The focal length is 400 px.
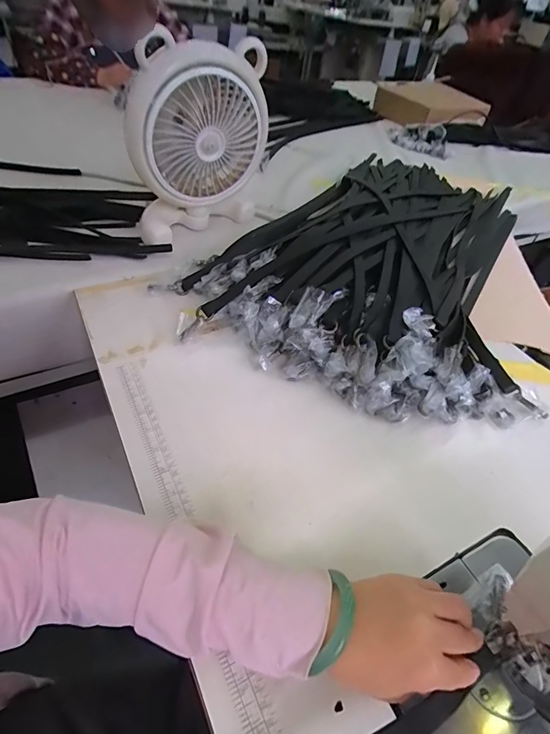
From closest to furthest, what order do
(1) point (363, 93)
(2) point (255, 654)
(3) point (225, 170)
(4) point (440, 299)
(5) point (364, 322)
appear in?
(2) point (255, 654) → (5) point (364, 322) → (4) point (440, 299) → (3) point (225, 170) → (1) point (363, 93)

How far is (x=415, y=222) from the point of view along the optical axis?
69.6 centimetres

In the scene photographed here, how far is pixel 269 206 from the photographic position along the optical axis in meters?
0.818

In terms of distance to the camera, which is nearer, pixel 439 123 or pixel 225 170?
pixel 225 170

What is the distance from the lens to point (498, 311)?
2.071 feet

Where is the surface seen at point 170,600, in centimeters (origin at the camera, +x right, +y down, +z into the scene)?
(-7.1, 15.8, 27.2)

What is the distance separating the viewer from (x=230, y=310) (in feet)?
1.723

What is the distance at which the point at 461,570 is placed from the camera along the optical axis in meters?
0.353

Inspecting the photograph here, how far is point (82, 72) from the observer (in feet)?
4.660

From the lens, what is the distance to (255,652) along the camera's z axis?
0.266m

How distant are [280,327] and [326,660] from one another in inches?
12.65

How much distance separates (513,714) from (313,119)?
148.1 cm

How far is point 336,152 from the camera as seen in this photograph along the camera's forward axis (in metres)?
1.035

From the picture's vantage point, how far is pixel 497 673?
29.7cm

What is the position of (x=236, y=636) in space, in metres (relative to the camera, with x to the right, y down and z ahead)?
(-0.025, 0.177, 0.265)

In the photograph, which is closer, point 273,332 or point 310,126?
point 273,332

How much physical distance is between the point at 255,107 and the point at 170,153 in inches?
5.83

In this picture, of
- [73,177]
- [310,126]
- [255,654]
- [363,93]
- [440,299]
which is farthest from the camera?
[363,93]

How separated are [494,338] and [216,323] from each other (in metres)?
0.392

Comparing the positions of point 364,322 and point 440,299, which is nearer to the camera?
point 364,322

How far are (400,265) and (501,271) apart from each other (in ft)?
0.962

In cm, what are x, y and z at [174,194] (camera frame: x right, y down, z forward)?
(-16.4, -28.2, 65.8)

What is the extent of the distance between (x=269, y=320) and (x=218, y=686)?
0.343 m
